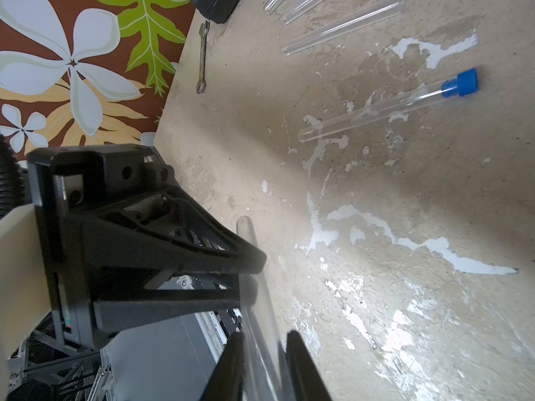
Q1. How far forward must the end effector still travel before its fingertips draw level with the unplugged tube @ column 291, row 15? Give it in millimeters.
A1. 341 millimeters.

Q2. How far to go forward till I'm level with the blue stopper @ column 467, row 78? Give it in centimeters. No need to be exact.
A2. 13 centimeters.

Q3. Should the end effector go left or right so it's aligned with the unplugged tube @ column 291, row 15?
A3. Right.

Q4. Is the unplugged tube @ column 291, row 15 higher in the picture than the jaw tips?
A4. Yes.

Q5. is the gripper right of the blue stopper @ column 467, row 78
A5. No.

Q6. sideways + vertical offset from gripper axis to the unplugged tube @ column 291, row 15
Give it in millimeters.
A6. 36 millimeters to the right / 167 millimeters up.

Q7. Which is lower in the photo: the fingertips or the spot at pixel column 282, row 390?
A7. The spot at pixel column 282, row 390.

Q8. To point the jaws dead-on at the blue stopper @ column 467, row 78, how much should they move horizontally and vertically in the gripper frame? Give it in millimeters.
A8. 147 millimeters to the right / 91 millimeters up.

